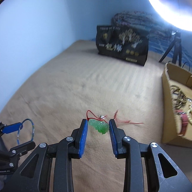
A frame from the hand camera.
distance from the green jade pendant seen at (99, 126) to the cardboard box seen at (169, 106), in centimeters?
Looks like 15.9 centimeters.
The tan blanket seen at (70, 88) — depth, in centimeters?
About 27.7 centimeters from the camera.
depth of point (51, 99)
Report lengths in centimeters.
It's 25.8 centimeters away.
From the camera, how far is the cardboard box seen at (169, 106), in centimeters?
14.8 centimeters.
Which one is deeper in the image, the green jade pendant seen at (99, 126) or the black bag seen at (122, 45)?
It's the black bag.
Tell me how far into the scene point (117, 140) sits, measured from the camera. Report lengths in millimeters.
I'd estimate 76 millimeters.
